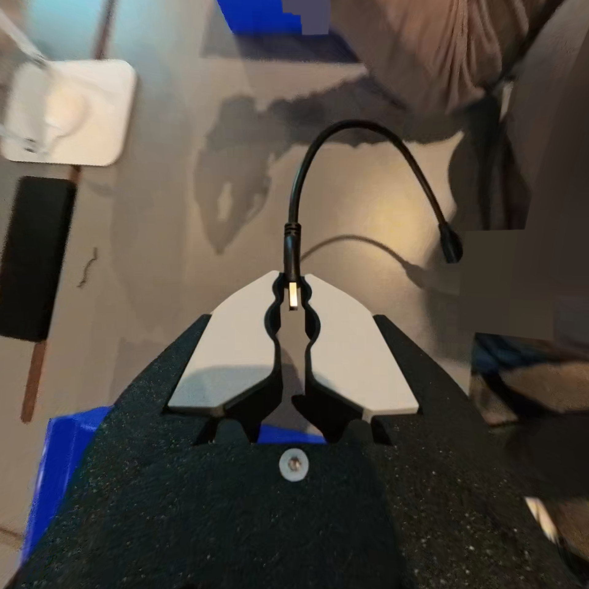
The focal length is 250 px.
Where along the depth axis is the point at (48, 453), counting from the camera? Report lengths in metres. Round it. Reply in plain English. The range from the camera to the point at (48, 453) is 0.24 metres.
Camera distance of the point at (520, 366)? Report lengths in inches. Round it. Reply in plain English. The estimated depth of the point at (520, 366) from the camera is 16 inches.
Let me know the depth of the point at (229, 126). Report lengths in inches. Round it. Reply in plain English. From where the picture was taken, the point at (229, 126) is about 14 inches away.
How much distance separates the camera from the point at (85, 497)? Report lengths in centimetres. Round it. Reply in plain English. The point at (85, 497) is at a depth of 5 centimetres.
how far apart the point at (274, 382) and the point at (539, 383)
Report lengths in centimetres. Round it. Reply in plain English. The point at (274, 382) and the point at (539, 383) sit about 124 centimetres from each other.
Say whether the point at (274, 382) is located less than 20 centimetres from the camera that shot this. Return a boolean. true
